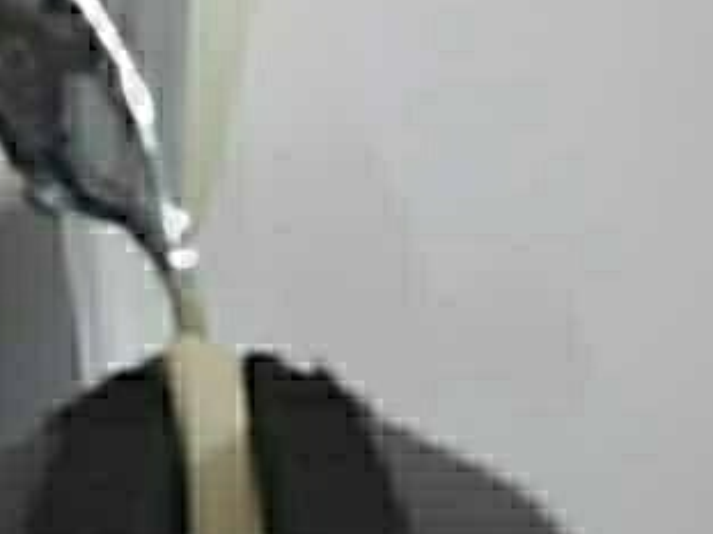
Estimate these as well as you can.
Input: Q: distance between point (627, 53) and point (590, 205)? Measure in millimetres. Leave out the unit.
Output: 96
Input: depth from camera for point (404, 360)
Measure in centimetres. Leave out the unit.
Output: 101.6
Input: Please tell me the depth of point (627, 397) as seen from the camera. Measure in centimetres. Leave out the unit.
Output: 100.9
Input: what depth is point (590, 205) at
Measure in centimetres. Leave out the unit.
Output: 97.9
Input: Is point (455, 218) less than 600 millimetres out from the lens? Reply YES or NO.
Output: NO.
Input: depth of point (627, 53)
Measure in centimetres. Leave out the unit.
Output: 95.2
